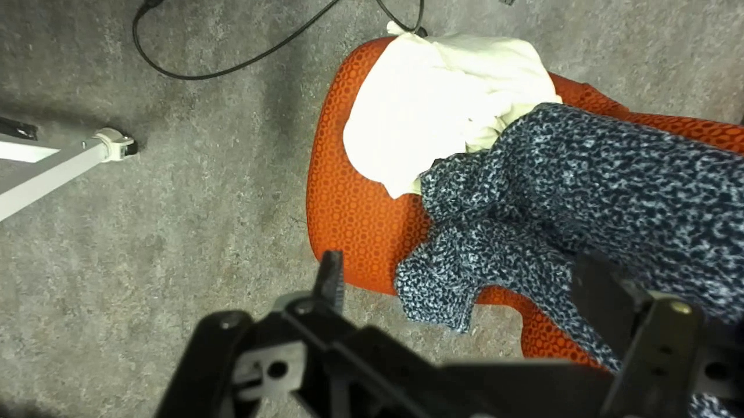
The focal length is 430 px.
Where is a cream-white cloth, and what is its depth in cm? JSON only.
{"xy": [430, 110], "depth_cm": 67.8}
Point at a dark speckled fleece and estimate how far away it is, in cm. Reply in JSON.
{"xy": [628, 198], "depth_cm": 47.8}
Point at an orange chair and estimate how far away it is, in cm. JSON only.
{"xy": [360, 243], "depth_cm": 86.4}
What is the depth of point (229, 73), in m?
1.135
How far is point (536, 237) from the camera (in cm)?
61.7
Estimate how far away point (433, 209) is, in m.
0.775
